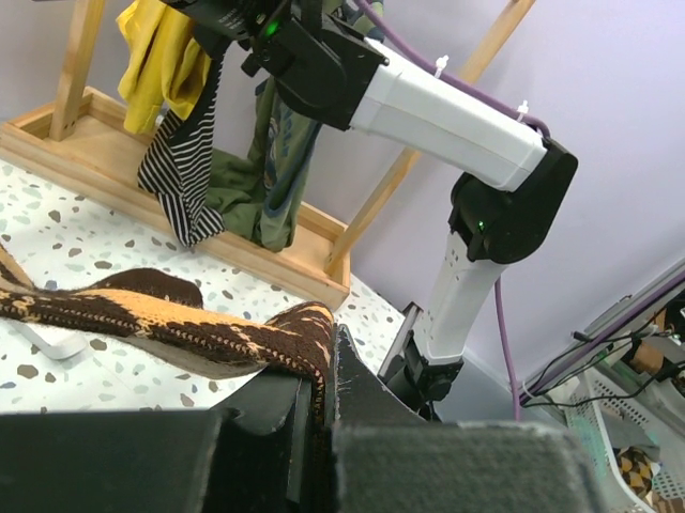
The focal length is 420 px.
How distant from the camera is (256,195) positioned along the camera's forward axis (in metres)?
0.80

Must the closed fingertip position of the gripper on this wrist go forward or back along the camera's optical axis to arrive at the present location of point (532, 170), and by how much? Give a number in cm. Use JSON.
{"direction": "forward", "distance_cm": 22.2}

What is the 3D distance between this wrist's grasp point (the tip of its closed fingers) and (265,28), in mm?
200

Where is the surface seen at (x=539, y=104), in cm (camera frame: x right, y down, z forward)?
(32.8, -26.8, 71.1)

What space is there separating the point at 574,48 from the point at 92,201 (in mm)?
798

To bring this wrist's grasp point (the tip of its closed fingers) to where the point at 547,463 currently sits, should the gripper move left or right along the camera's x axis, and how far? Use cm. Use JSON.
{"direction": "right", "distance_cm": 2.3}

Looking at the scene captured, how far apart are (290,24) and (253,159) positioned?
2.014 ft

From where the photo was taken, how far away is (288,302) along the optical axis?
712mm

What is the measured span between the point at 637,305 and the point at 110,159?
38.38 inches

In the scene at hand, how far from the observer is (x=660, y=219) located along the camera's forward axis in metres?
0.73

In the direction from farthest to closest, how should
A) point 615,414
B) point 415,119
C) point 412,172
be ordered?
point 615,414
point 412,172
point 415,119

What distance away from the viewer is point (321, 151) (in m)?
0.86

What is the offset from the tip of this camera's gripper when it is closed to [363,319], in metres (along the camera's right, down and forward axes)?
(0.035, 0.089, 0.653)

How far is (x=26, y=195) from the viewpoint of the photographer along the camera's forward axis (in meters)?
0.57

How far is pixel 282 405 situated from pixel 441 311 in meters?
0.46

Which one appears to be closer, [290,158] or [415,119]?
[415,119]

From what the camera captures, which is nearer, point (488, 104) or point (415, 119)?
point (415, 119)

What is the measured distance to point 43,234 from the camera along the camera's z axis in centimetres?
54.2

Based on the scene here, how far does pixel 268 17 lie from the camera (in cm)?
25.5

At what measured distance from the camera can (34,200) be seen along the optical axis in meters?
0.57

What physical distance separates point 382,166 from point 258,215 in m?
0.28

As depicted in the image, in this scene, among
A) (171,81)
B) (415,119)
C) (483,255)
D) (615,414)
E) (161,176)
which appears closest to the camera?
(415,119)

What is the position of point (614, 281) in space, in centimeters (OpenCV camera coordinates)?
(50.9, 4.2, 79.1)

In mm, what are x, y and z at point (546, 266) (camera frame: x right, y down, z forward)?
(387, 13, 815)

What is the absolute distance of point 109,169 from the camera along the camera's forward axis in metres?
0.69

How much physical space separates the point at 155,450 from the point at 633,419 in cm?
115.6

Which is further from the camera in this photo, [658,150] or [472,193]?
[658,150]
